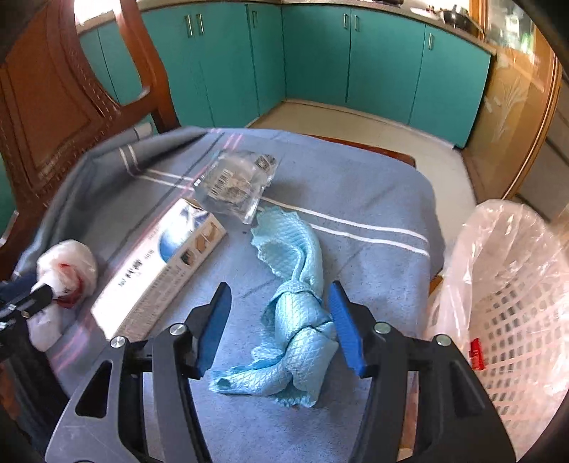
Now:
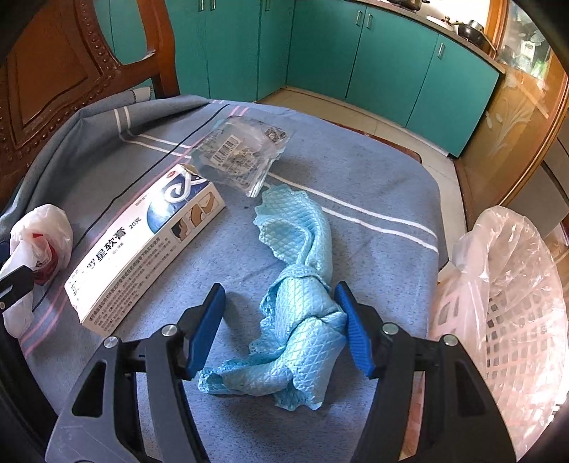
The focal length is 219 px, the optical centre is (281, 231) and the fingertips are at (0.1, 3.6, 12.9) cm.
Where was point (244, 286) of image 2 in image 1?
[245, 301]
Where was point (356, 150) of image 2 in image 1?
[346, 164]
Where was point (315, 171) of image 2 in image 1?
[306, 191]
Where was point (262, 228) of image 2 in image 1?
[259, 248]
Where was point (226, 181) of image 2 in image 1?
[224, 210]
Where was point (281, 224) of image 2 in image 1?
[276, 244]
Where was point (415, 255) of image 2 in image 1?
[403, 261]
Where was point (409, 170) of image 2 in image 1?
[399, 176]
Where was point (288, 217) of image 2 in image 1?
[282, 237]
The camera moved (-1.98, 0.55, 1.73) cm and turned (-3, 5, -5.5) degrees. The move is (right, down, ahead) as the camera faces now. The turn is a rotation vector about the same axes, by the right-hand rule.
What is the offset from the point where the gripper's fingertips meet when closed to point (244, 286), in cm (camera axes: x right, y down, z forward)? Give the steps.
In image 1: (245, 301)
Lens distortion: small
With the camera's turn undone = (245, 301) rotated by (3, -5, 5.5) degrees = (220, 285)
Parallax in x = 220 - 244 = -24 px
Pixels from centre = 220 - 281 = -61 px
Depth = (focal length * move right - pixels from centre * move ahead) / parallax = (219 * (-1.98) - (-61) * 1.73) / (-24) = (-433.62 - (-105.53)) / (-24) = -328.09 / (-24) = 13.7 cm
Right of the camera = (x - centre x) * depth / focal length = (244 - 281) * 13.7 / 219 = -2.3 cm
Down from the camera = (y - centre y) * depth / focal length = (286 - 231) * 13.7 / 219 = 3.4 cm
Offset = (right, down, depth) - fingertips = (-2.3, 3.4, 13.7) - (0.1, 3.6, 12.9) = (-2.4, -0.2, 0.8) cm
Would closing now pinch that exact spot? maybe
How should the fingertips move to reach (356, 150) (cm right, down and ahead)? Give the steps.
In image 1: (346, 164)
Lens distortion: too large to triangulate
Depth by eye: about 20.0 cm
Right of the camera: about 7.6 cm
Down from the camera: about -8.1 cm
Offset = (right, down, depth) - fingertips = (7.6, -8.1, 20.0) - (0.1, 3.6, 12.9) = (7.5, -11.7, 7.1) cm
Would closing now pinch that exact spot? no
